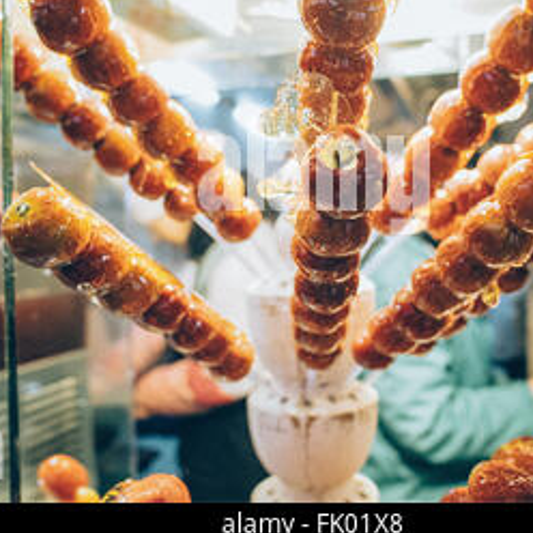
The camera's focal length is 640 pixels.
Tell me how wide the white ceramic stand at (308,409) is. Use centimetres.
6.7
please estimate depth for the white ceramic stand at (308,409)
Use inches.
12.9
